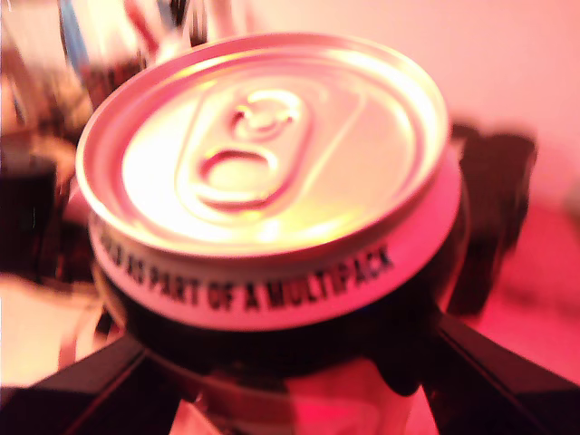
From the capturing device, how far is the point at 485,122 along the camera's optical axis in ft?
1.844

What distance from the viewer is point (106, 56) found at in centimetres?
76.9

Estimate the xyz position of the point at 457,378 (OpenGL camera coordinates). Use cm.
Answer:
(3.8, -3.8, -9.7)

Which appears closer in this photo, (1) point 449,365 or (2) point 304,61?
(2) point 304,61

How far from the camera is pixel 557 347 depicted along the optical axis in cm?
40.2

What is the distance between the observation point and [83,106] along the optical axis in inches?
32.43

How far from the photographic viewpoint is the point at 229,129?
67mm

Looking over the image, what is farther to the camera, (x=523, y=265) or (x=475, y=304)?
(x=523, y=265)

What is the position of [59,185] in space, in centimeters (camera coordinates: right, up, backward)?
(-19.0, 2.8, -33.0)

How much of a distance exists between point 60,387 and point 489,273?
1.222 ft

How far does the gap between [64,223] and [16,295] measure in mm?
222

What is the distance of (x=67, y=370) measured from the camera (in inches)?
3.34

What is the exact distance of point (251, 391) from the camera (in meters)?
0.063

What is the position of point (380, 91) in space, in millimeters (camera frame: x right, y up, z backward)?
(13, 20, -64)

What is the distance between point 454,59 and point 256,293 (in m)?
0.581

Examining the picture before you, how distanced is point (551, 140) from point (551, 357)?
286mm

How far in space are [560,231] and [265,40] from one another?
0.594 meters

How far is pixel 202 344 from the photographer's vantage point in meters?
0.057

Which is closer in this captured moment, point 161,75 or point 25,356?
point 161,75

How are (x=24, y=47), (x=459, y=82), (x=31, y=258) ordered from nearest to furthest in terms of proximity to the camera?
1. (x=31, y=258)
2. (x=459, y=82)
3. (x=24, y=47)

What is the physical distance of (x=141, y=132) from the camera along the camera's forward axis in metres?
0.069

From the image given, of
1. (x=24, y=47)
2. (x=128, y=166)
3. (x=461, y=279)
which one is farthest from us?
(x=24, y=47)

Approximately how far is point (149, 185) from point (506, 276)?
0.506m
